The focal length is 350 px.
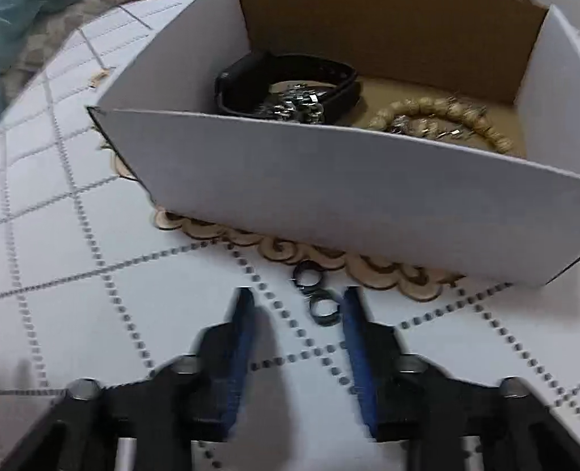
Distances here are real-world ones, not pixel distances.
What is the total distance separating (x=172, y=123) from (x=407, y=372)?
0.304 ft

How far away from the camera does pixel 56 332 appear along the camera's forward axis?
0.140m

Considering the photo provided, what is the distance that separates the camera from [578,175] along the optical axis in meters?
0.065

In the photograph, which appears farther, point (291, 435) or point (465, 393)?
point (291, 435)

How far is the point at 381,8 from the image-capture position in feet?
0.487

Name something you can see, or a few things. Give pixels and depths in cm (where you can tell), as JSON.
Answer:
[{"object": "silver chain", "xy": [295, 106]}, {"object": "black band", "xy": [289, 73]}, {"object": "patterned tablecloth", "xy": [73, 255], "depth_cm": 16.0}, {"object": "white cardboard box", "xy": [391, 187], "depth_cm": 9.4}, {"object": "beaded bracelet", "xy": [436, 113]}]

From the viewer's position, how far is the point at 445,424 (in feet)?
0.192

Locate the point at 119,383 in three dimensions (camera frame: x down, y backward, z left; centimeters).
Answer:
(6.4, -12.6, 7.2)

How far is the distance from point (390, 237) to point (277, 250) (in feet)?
0.162

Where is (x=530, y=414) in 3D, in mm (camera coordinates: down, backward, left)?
(41, -56, -52)

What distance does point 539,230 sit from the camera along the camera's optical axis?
3.50 inches

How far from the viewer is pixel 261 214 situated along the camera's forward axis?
131mm

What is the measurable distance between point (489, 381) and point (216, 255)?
123 millimetres

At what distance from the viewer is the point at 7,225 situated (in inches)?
6.99

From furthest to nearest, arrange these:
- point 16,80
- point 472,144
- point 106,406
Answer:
point 16,80 → point 472,144 → point 106,406

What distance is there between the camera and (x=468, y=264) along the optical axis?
0.122 meters

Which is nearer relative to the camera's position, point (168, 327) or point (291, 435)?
point (291, 435)

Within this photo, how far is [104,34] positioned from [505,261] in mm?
395
